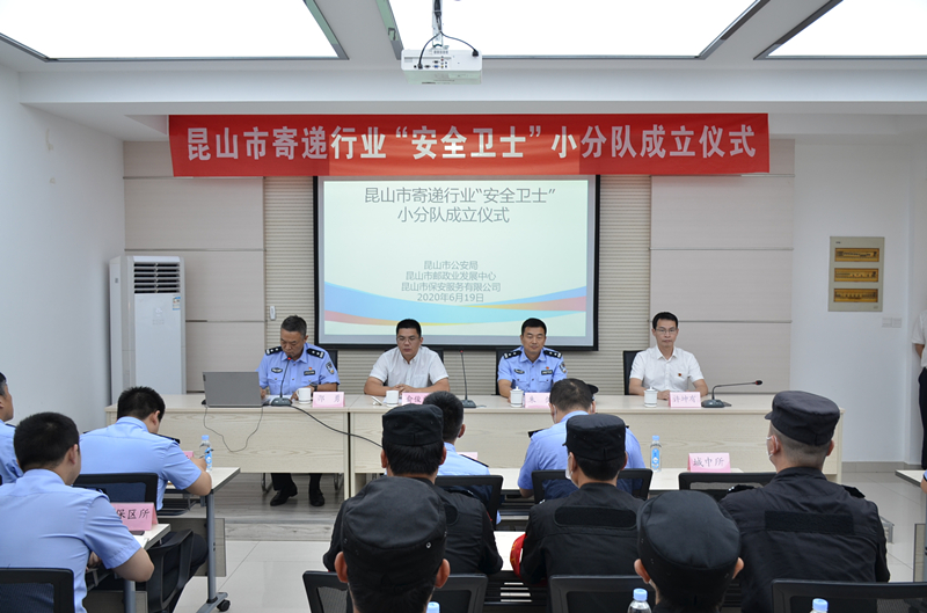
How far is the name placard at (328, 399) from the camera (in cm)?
587.6
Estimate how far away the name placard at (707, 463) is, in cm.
440.3
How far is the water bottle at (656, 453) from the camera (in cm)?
455.0
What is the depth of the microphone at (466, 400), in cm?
565.6
